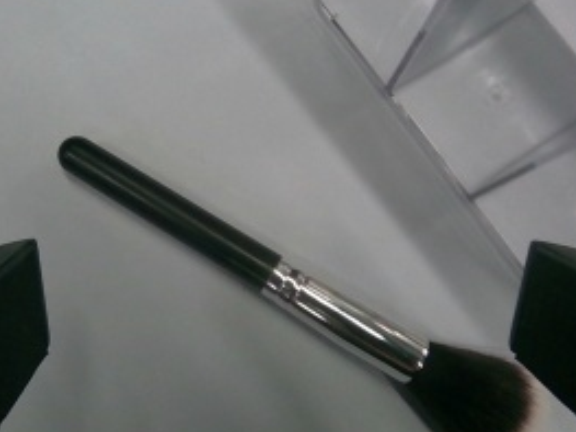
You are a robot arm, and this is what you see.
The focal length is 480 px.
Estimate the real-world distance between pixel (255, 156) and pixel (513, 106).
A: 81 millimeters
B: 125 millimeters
A
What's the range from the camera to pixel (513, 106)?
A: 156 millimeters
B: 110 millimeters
A
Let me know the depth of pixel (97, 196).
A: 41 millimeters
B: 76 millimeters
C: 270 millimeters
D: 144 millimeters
D
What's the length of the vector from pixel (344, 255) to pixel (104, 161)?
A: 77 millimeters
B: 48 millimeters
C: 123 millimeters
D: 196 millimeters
A
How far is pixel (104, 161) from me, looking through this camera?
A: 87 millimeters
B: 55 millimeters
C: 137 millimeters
C
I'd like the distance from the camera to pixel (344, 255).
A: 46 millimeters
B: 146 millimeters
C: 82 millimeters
B
